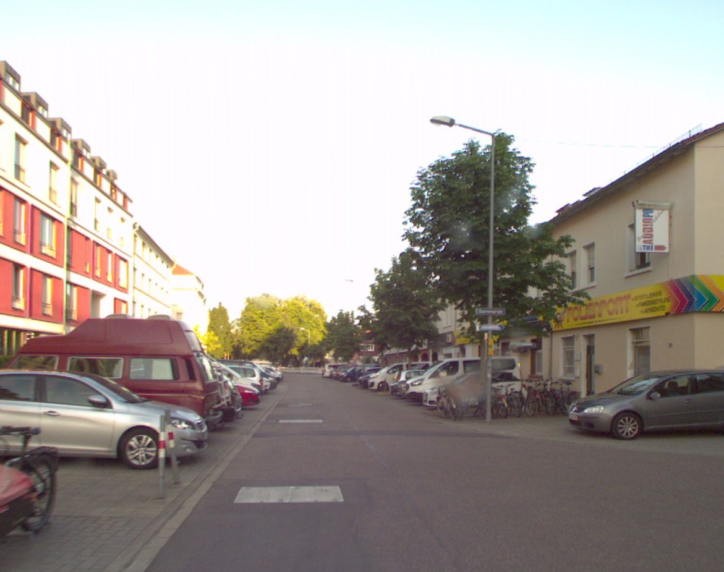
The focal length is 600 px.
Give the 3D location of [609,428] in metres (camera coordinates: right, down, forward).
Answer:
(5.42, 3.16, 13.46)

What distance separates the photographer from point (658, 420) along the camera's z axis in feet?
44.1

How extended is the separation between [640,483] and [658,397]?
579 cm

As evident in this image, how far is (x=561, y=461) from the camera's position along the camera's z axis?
10305 mm

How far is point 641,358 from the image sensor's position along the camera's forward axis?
68.3 feet

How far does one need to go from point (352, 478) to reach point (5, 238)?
28.7 metres

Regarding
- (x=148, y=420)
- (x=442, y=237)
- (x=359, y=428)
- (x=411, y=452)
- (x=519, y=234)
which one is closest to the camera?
(x=148, y=420)

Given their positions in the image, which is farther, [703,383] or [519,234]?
[519,234]

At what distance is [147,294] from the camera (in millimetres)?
57906

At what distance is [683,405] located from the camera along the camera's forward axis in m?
13.5

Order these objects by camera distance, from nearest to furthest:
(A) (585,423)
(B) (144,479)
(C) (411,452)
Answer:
1. (B) (144,479)
2. (C) (411,452)
3. (A) (585,423)

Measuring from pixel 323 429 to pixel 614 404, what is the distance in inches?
267

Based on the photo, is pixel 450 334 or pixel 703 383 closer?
pixel 703 383

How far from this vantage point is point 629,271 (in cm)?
2145

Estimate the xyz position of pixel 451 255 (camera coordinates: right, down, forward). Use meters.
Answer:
(2.87, -0.92, 20.54)

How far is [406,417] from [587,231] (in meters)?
11.0

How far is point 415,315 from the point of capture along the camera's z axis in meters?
34.8

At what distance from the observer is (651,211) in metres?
19.0

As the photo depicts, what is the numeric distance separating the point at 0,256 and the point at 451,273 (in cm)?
2311

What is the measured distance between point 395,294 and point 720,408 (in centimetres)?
2235

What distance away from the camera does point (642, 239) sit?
18919 mm

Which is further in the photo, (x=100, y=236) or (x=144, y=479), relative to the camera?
(x=100, y=236)

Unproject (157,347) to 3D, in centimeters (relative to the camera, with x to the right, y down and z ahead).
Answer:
(-403, 120, 1141)
